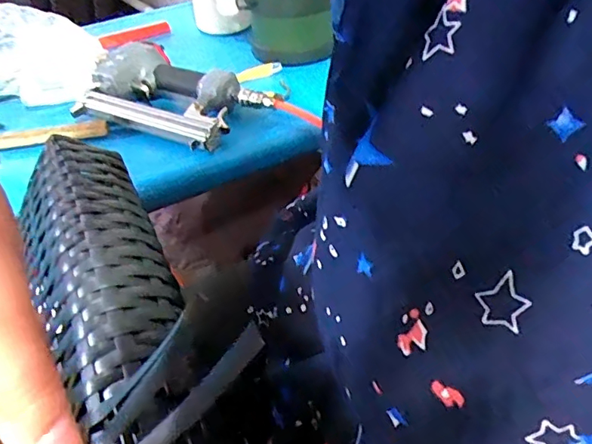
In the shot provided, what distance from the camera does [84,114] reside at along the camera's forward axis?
0.659m

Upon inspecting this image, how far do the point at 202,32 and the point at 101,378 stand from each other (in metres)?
0.828

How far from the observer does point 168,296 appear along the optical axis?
29.3 centimetres

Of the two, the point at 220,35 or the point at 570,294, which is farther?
the point at 220,35

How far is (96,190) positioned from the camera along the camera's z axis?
13.74 inches

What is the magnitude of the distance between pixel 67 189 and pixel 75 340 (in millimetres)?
130

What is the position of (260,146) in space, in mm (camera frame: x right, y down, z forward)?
(-46, -96, 628)

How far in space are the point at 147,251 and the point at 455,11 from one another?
24.3 cm

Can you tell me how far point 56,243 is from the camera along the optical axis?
316 millimetres

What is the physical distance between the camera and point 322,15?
2.638 ft

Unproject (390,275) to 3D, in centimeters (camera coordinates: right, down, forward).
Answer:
(3.3, 1.9, 17.8)

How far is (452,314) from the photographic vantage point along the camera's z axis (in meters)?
0.151

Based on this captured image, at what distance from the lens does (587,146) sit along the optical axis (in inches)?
5.18

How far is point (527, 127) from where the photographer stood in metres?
0.144

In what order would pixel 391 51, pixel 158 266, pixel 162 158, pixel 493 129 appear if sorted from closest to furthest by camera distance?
pixel 493 129
pixel 391 51
pixel 158 266
pixel 162 158

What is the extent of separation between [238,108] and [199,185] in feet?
0.446

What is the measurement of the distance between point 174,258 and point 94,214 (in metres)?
0.695

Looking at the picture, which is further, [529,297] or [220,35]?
[220,35]

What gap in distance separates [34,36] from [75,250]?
2.071 feet

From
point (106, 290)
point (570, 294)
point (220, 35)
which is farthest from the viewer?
point (220, 35)

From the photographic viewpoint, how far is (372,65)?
18.4 cm

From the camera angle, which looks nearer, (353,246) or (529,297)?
(529,297)

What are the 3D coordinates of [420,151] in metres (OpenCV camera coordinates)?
(0.041, -0.023, 0.165)
